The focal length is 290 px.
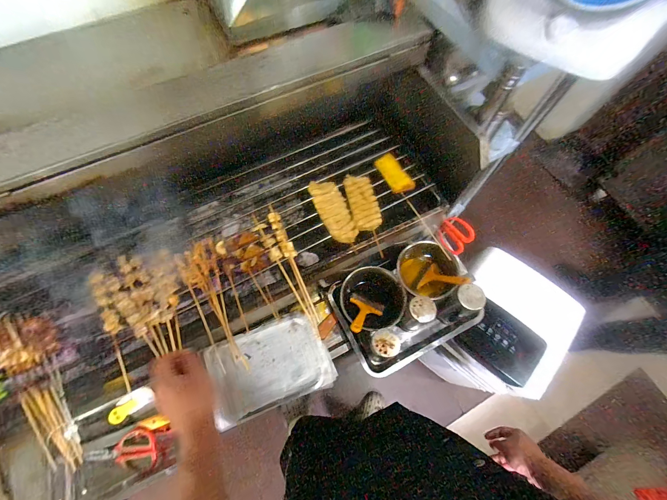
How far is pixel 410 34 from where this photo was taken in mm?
637

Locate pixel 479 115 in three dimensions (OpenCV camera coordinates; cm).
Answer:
(31.8, -29.3, 63.6)

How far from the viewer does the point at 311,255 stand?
70.2cm

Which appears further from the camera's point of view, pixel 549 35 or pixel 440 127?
pixel 440 127

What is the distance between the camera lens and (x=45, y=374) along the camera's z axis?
1.875ft

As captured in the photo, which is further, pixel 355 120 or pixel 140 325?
pixel 355 120

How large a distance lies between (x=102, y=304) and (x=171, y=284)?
13.8 centimetres

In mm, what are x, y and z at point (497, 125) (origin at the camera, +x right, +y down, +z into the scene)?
(428, -322, 758)

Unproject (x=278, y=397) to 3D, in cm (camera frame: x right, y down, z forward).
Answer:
(-13.2, 35.6, 70.7)

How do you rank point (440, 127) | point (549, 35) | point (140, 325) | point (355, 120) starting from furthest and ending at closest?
point (355, 120), point (440, 127), point (140, 325), point (549, 35)

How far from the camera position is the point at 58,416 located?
1.858ft

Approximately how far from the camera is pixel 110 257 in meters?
0.633

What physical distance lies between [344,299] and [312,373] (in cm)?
20.0

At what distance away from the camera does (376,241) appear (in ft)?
2.098

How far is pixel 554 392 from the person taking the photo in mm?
1590

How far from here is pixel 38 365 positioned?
0.572m

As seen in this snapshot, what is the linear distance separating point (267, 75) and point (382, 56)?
26.6cm

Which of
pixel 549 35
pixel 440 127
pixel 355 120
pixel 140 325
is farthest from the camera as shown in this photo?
pixel 355 120

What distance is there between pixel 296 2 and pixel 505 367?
3.484 feet

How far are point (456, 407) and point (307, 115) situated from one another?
4.914 feet

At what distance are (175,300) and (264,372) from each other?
11.13 inches

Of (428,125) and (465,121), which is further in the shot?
(428,125)

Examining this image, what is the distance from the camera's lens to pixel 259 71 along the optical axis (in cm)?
68.0
